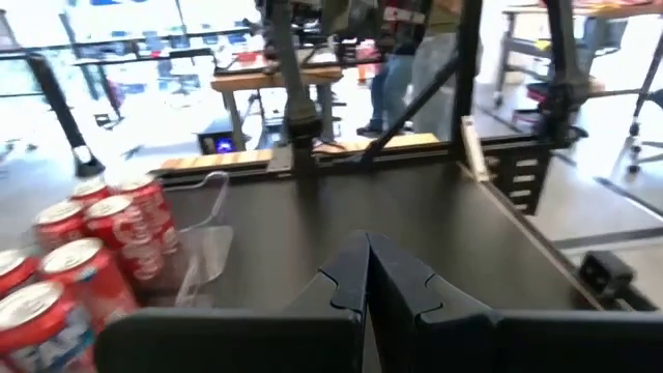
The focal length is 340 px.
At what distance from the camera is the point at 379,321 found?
85 millimetres

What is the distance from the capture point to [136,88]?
3.864 meters

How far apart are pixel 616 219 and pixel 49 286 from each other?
2.198m

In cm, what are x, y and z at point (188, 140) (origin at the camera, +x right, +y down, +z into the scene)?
(-155.4, -52.6, 354.2)

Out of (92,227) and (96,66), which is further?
(96,66)

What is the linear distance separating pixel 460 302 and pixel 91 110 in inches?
188.09

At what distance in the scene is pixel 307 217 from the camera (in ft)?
2.136

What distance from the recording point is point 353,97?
12.069 feet

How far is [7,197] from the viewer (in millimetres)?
2609

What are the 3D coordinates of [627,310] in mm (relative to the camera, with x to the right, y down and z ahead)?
(339, 139, 385)

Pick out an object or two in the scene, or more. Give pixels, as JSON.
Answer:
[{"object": "table", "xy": [300, 77]}]

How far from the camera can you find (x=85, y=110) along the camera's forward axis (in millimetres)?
3738

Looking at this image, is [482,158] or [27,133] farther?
[27,133]

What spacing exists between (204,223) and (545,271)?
58.2 cm

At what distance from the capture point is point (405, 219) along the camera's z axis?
617 mm

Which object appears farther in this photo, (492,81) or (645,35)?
(492,81)

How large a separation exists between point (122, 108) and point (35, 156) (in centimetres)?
101.8

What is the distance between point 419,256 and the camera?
20.76 inches
